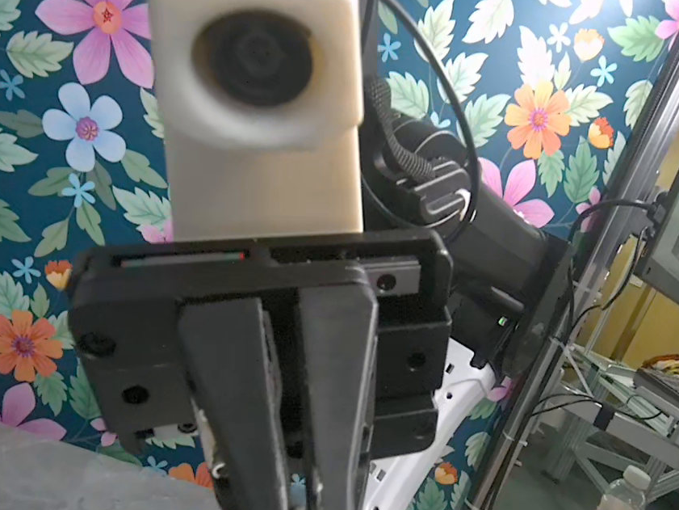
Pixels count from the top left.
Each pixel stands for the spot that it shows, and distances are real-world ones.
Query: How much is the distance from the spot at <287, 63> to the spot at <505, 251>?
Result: 310 millimetres
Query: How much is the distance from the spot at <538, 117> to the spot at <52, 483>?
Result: 696 millimetres
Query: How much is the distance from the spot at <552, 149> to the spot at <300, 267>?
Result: 634 millimetres
